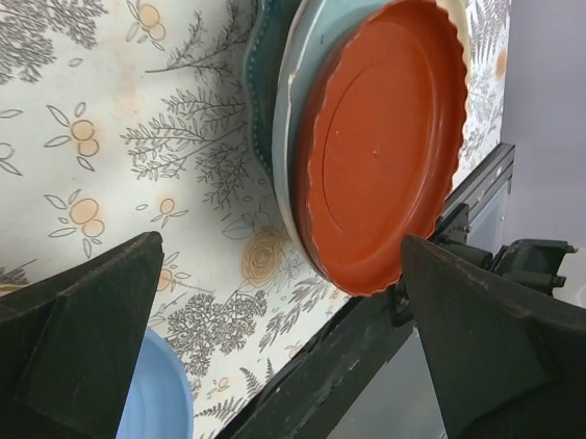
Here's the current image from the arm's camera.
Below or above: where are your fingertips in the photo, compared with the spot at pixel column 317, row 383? above
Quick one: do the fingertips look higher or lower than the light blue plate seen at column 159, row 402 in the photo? higher
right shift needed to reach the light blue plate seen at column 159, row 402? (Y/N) N
